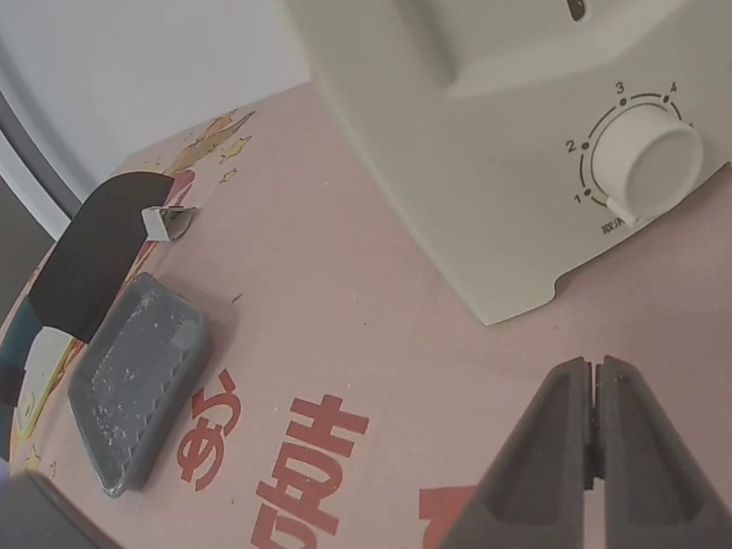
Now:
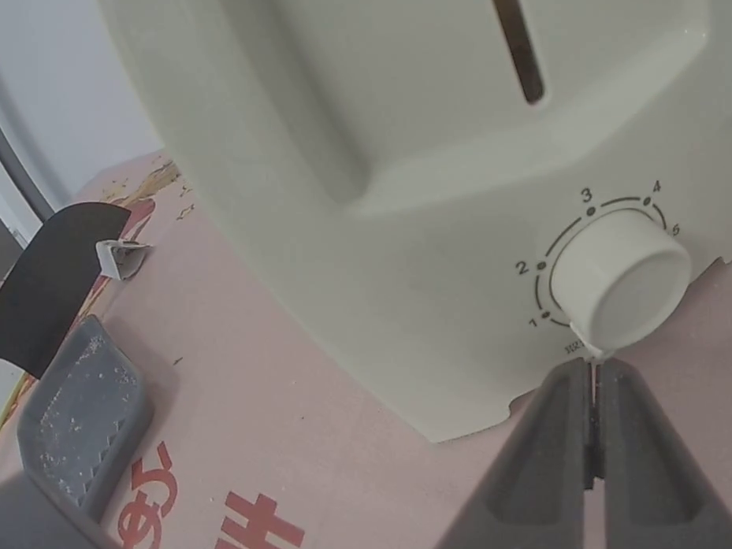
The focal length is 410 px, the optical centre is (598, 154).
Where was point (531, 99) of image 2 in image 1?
[576, 17]
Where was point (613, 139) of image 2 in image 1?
[638, 45]
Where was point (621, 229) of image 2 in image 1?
[646, 117]
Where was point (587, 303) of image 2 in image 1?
[622, 170]
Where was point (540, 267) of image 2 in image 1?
[584, 147]
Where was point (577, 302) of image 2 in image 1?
[613, 173]
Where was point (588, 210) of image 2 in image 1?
[621, 101]
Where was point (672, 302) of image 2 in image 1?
[689, 183]
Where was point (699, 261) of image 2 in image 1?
[710, 159]
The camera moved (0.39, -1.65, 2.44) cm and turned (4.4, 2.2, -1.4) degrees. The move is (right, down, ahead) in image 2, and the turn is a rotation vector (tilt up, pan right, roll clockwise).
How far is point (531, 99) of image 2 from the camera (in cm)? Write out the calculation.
In image 1: (576, 17)
Lens distortion: small
With the camera's turn undone = (576, 17) rotated by (-4.4, -2.2, 1.4) degrees = (564, 50)
Shift in y = 50 − 99 = -49 px
Pixels from centre = 50 − 154 = -104 px
Depth = (focal length × move down − pixels from centre × move ahead) / shift = (410 × (-1.65) − (-104) × 2.44) / (-49) = (-676.5 − (-253.76)) / (-49) = -422.74 / (-49) = 8.6 cm
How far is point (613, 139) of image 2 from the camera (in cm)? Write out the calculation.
In image 1: (638, 45)
Lens distortion: small
With the camera's turn undone = (638, 45) rotated by (-4.4, -2.2, 1.4) degrees = (624, 79)
Shift in y = 79 − 139 = -60 px
Pixels from centre = 79 − 154 = -75 px
Depth = (focal length × move down − pixels from centre × move ahead) / shift = (410 × (-1.65) − (-75) × 2.44) / (-60) = (-676.5 − (-183)) / (-60) = -493.5 / (-60) = 8.2 cm
